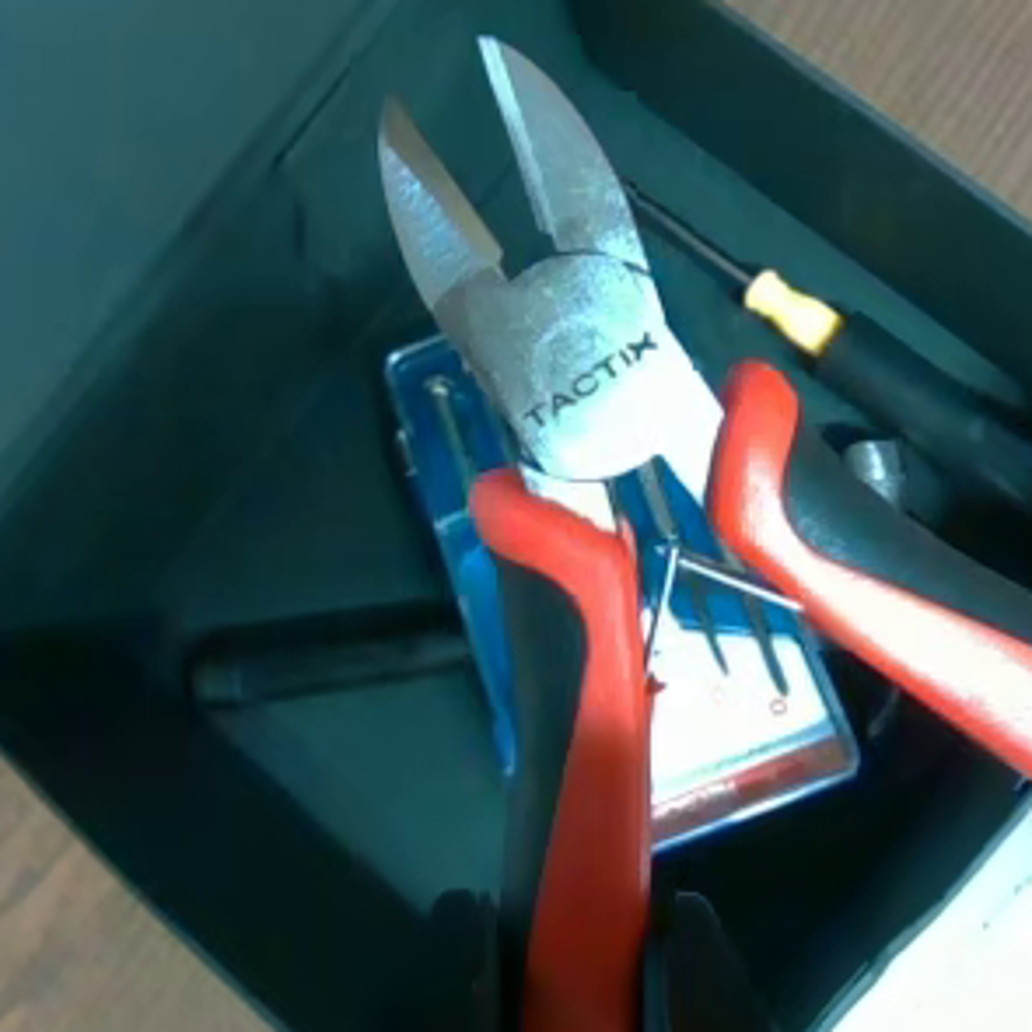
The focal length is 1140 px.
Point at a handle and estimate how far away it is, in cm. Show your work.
Pixel: (575, 837)
Edge pixels: (508, 828), (648, 817)
Apparent span = √((648 - 508)² + (828 - 817)²) = 140 px
Real span ≈ 1.1 cm
Depth = focal length × real span / apparent span = 1140 × 1.1 / 140 = 9.0 cm
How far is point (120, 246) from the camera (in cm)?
22.4
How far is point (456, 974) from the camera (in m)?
0.08
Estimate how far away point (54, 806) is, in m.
0.21
